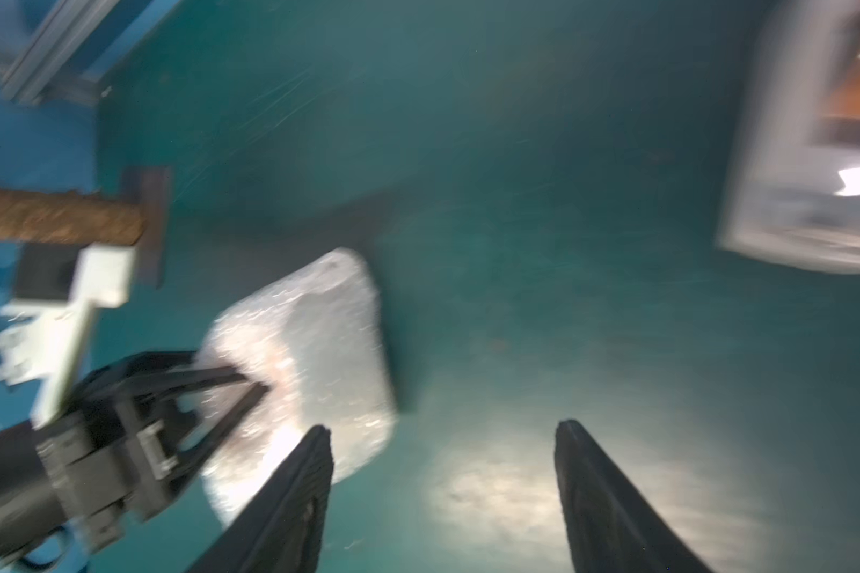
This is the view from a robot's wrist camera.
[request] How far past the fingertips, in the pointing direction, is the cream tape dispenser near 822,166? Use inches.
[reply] roughly 2.9 inches
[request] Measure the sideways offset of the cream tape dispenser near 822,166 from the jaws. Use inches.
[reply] right: 5.7 inches
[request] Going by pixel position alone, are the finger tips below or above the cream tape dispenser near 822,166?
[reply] below
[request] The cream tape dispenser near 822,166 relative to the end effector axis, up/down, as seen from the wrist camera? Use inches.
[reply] up: 2.2 inches
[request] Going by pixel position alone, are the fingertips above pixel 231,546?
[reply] yes
